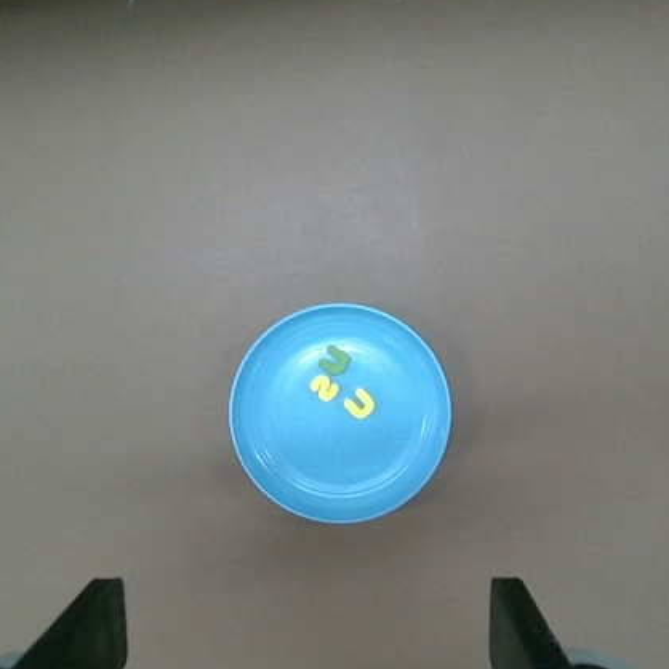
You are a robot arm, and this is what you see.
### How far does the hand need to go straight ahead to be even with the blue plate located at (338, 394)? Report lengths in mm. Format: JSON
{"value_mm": 406}

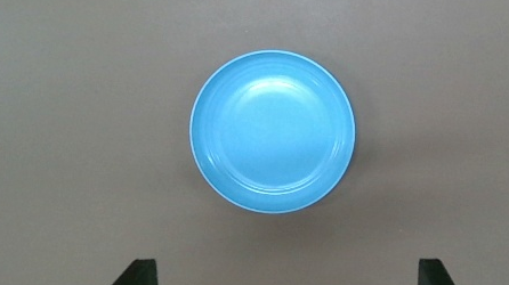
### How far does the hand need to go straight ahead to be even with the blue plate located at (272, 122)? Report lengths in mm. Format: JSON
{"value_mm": 383}

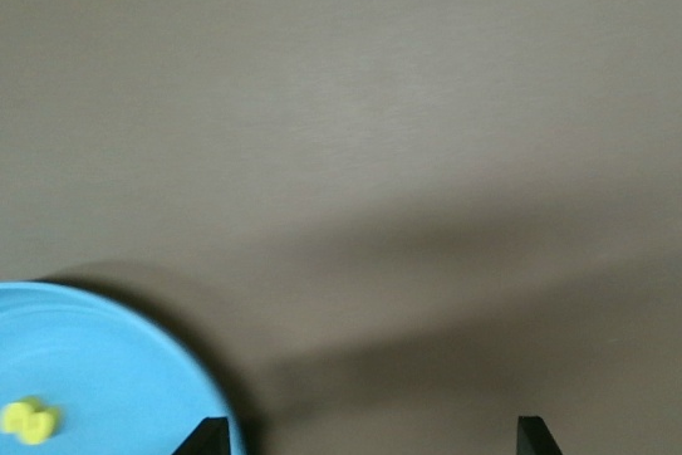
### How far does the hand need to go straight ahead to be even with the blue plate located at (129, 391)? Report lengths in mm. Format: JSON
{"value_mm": 78}

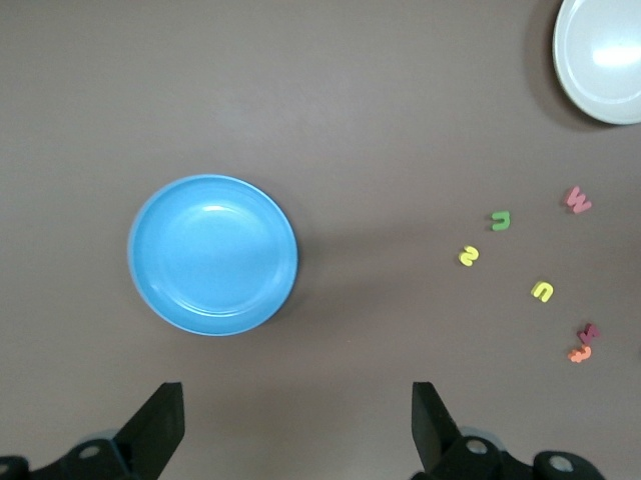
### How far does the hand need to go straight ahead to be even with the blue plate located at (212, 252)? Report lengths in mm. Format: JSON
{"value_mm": 319}

